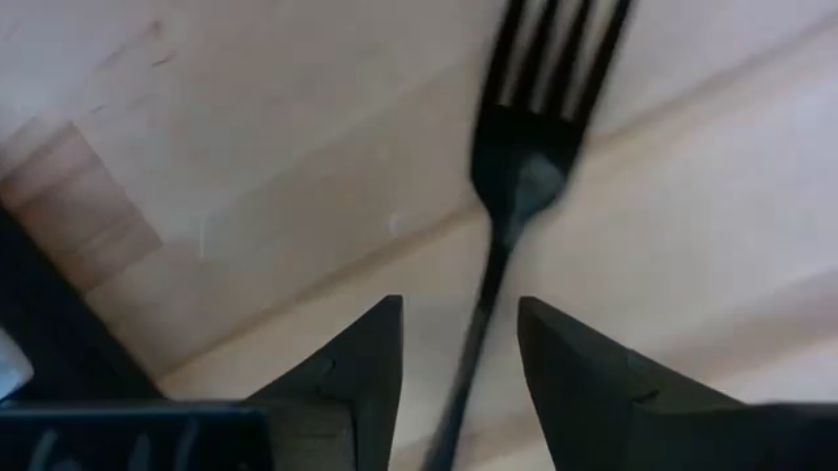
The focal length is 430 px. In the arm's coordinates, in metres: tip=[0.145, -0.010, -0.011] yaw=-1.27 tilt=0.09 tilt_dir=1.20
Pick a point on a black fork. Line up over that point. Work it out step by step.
Black fork: pixel (504, 208)
Going straight down, the gripper lands at: (461, 300)
Error right in the picture ≈ 0.009 m
Error up in the picture ≈ 0.026 m
Picture right, in the arm's axes = (cos(yaw), sin(yaw)) = (cos(-1.27), sin(-1.27)) = (0.296, -0.955)
Picture up, in the arm's axes = (-sin(yaw), cos(yaw)) = (0.955, 0.296)
Move = error right × picture right + error up × picture up = 0.009 × (0.296, -0.955) + 0.026 × (0.955, 0.296) = (0.027, -0.001) m
Target = tip + move = (0.145, -0.010) + (0.027, -0.001) = (0.172, -0.011) m
Distance to move = √(0.027² + (-0.001)²) = 0.027 m
Lined up before moving (within 0.02 m)? 0.027 ≥ 0.02, so no
